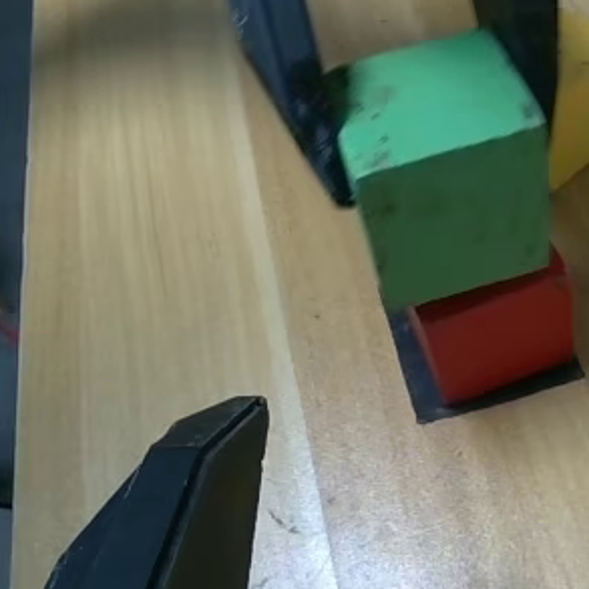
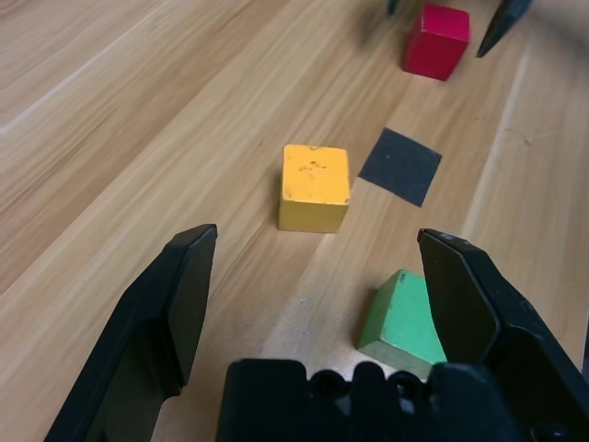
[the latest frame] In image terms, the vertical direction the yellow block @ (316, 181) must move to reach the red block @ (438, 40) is up.
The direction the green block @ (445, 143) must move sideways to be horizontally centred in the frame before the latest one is left.
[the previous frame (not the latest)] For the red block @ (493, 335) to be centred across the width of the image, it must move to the left.
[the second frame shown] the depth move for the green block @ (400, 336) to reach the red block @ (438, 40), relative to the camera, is farther
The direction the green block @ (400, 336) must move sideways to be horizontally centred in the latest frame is left.
